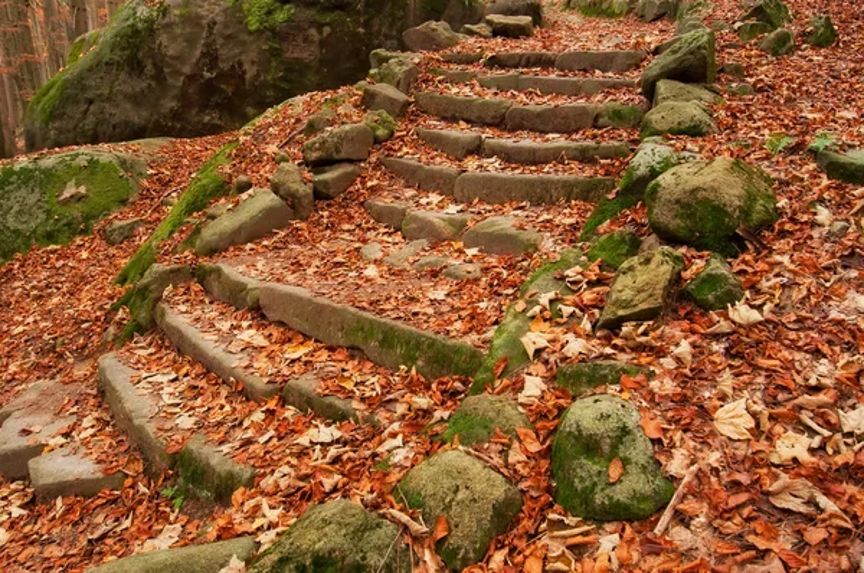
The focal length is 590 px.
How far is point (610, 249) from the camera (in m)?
4.02
